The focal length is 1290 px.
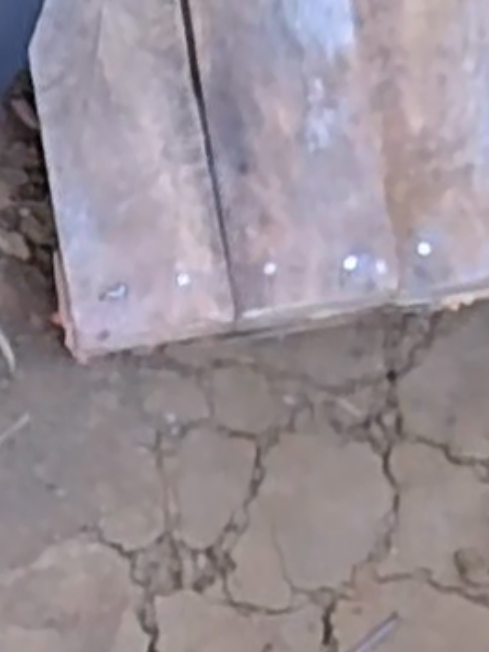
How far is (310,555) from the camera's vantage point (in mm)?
567

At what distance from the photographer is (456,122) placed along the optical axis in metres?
0.504

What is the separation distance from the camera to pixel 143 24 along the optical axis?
49.8 cm

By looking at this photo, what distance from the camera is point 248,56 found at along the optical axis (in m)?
0.496

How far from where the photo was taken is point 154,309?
1.569 ft

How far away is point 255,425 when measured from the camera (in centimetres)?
57.0

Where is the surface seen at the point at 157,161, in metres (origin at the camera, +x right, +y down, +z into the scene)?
(-0.032, -0.060, 0.488)

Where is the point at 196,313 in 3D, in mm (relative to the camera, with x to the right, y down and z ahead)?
(-18, -4, 481)

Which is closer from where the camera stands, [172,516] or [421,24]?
[421,24]

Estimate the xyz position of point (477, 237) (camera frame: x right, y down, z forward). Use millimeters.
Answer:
(88, -33, 498)

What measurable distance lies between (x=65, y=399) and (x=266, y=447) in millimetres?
91

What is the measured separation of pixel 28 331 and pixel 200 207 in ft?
0.389

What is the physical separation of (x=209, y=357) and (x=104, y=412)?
52mm

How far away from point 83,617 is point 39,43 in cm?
24.0

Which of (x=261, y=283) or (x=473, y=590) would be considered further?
(x=473, y=590)

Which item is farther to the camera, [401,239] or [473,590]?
[473,590]

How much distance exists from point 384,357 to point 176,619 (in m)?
0.149

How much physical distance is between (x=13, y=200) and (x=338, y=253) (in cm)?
16.2

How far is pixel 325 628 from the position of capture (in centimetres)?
56.5

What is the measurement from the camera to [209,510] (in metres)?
0.564

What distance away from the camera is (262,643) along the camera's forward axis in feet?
1.838
